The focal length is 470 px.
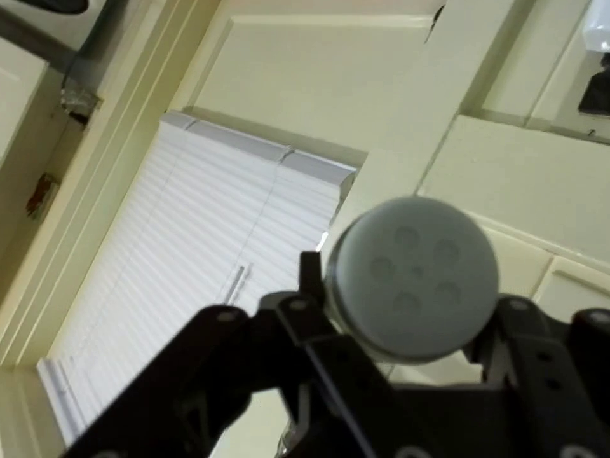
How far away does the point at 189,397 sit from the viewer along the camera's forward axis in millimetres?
91

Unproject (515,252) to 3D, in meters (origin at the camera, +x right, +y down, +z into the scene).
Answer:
(0.191, 0.021, 0.429)

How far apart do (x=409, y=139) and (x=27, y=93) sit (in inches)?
41.45

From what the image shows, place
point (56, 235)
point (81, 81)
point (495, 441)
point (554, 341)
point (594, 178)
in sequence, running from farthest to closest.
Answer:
point (81, 81) → point (56, 235) → point (594, 178) → point (554, 341) → point (495, 441)

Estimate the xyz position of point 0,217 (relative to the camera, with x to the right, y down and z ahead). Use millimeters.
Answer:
(-885, -32, 1334)

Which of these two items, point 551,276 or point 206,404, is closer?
point 206,404

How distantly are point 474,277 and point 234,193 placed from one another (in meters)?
0.77

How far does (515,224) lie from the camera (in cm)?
42.3

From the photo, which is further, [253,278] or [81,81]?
[81,81]

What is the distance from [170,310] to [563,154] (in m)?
0.73

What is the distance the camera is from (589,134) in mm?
413

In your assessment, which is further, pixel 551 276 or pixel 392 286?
pixel 551 276

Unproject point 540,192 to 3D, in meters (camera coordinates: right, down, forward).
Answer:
(0.208, -0.032, 0.418)

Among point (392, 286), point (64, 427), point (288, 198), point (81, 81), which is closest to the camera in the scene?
point (392, 286)

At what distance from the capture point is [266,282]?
74.6 cm

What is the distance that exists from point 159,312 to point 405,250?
34.92 inches

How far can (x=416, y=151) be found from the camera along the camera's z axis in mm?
517

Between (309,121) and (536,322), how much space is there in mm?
782

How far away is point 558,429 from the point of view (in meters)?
0.07

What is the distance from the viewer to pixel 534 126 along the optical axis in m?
0.45

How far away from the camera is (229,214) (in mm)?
869

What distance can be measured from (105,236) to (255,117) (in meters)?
0.55

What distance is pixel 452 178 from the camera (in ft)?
1.57
